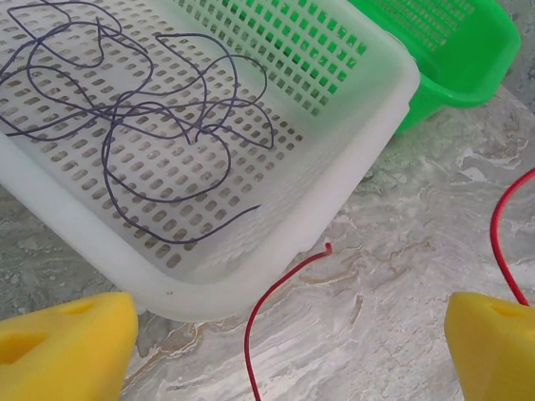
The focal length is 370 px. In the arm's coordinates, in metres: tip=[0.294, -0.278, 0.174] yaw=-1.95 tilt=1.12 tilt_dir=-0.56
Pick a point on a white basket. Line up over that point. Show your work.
White basket: at (335, 115)
Spot straight below the gripper: (190, 388)
Offset right in the picture ~ 0.087 m
Offset up in the picture ~ 0.210 m
Picture right, in the arm's axes = (cos(yaw), sin(yaw)) = (cos(-1.95), sin(-1.95)) = (-0.370, -0.929)
Picture up, in the arm's axes = (-sin(yaw), cos(yaw)) = (0.929, -0.370)
Move = offset right * picture right + offset up * picture up = 0.087 * (-0.370, -0.929) + 0.210 * (0.929, -0.370) = (0.163, -0.159) m
Target = tip + move = (0.294, -0.278) + (0.163, -0.159) = (0.457, -0.437) m
Length of the move = sqrt(0.163**2 + (-0.159)**2) = 0.228 m
Lined up to begin with (within 0.02 m)? 0.228 >= 0.02, so no
